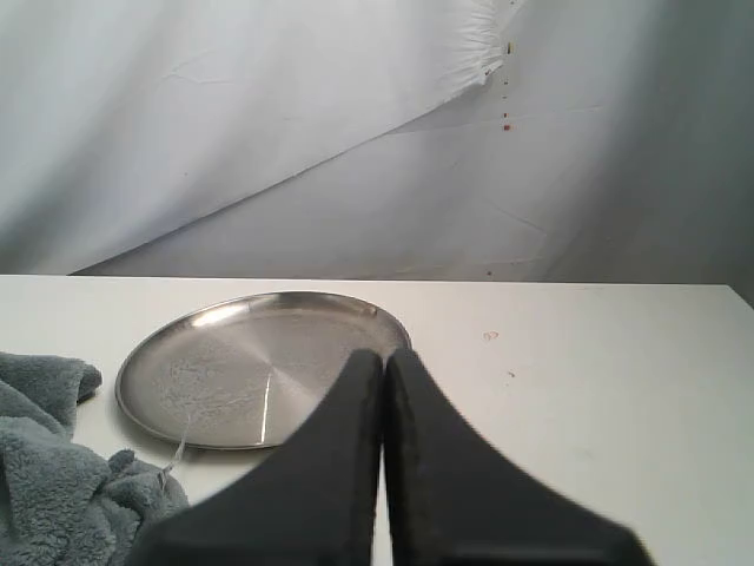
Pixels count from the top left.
Prompt: Which is closer to the manipulator's fingertips, the blue-grey towel at <74, 507> or the round silver plate at <233, 374>?
Response: blue-grey towel

